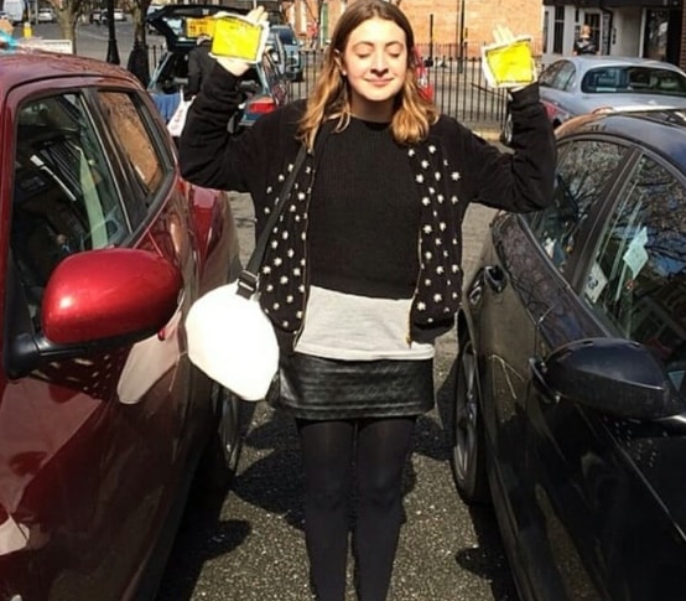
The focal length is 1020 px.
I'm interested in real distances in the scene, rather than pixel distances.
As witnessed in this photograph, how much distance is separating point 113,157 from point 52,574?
156cm

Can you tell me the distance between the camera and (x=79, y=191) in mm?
2707

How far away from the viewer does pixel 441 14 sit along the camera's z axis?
45496 mm

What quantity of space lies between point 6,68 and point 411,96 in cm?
100

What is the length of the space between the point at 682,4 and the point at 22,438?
75.8ft

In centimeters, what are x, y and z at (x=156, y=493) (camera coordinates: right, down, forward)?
(-48, 49, 262)

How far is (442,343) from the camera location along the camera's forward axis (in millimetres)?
6068

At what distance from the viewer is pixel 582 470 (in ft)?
7.41

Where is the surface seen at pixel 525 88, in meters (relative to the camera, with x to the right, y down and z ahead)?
(0.45, -0.53, 2.54)

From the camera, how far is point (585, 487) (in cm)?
222

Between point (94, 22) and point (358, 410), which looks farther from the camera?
point (94, 22)

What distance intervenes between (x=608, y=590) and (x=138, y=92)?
8.69ft

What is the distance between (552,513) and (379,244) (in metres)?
0.77

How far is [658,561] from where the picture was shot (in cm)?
181

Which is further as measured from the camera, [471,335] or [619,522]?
[471,335]

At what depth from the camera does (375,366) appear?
2.62 meters

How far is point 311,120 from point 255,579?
5.37 feet

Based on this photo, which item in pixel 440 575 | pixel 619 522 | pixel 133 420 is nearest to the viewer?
pixel 619 522

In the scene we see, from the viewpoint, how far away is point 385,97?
2465 mm

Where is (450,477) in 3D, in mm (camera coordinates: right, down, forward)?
(441, 728, 4192)

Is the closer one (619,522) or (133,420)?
(619,522)

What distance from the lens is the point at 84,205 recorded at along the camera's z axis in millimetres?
2720

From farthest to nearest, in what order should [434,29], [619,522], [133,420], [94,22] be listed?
[94,22] > [434,29] > [133,420] > [619,522]
